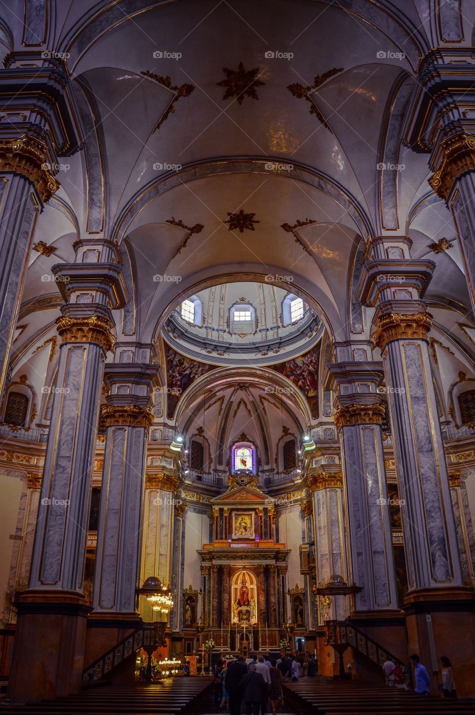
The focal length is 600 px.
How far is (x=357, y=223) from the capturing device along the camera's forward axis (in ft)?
42.4

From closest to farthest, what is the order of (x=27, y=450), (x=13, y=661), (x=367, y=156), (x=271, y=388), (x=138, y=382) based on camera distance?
(x=13, y=661) → (x=367, y=156) → (x=138, y=382) → (x=27, y=450) → (x=271, y=388)

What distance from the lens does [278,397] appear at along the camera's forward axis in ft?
96.5

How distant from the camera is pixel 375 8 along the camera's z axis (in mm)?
9328

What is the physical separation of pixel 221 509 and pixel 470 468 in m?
12.8

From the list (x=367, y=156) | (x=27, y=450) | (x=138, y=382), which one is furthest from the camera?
(x=27, y=450)

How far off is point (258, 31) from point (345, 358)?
846 cm

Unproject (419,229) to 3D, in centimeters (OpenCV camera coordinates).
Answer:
(458, -322, 1512)

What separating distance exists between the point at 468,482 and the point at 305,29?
16104 mm

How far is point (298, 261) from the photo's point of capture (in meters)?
17.0

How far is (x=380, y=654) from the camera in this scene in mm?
11883

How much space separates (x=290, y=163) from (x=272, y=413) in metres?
18.9

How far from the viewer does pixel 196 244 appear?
16359mm

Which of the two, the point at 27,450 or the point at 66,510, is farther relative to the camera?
the point at 27,450

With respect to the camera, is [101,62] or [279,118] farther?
[279,118]

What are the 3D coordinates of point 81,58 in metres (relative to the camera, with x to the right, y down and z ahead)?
(-2.41, -4.62, 9.27)

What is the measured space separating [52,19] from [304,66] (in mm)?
4682

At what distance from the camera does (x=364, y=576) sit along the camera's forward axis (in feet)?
44.2

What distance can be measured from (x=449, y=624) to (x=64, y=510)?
19.6 ft

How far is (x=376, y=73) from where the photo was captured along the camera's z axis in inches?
432

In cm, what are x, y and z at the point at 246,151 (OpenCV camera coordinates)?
(19, -463, 1345)

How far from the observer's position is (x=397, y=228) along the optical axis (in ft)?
40.0

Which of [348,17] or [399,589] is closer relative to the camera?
[348,17]
